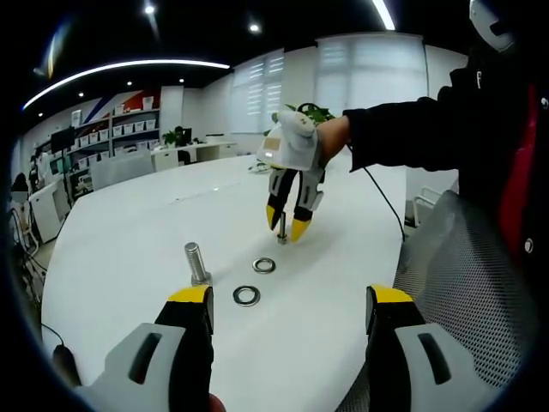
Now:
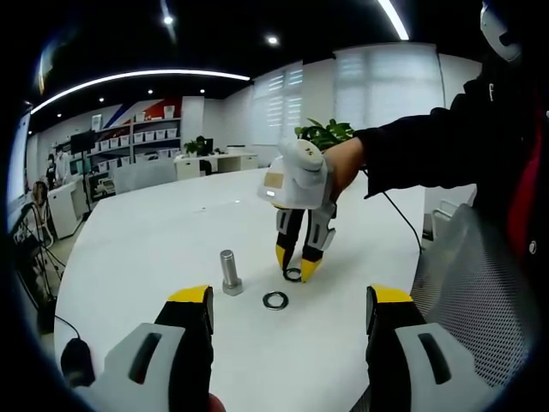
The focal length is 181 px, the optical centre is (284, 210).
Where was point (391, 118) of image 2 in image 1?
[374, 103]
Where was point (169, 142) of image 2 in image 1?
[148, 133]
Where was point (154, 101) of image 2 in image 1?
[133, 93]
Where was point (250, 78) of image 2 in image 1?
[230, 66]
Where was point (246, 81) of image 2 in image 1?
[226, 70]
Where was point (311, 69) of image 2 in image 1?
[292, 57]
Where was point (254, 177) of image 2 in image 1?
[234, 163]
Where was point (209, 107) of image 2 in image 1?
[188, 97]
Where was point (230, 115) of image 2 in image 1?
[209, 104]
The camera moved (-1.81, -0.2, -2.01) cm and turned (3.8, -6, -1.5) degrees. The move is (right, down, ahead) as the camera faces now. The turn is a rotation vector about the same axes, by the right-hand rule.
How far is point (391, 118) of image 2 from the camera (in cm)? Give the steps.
Same point in image 1: (374, 103)
Lens distortion: too large to triangulate
Depth by eye ≈ 175.7 cm
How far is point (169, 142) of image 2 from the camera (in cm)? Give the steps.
Same point in image 1: (148, 133)
Lens distortion: too large to triangulate
Depth by eye ≈ 394.3 cm
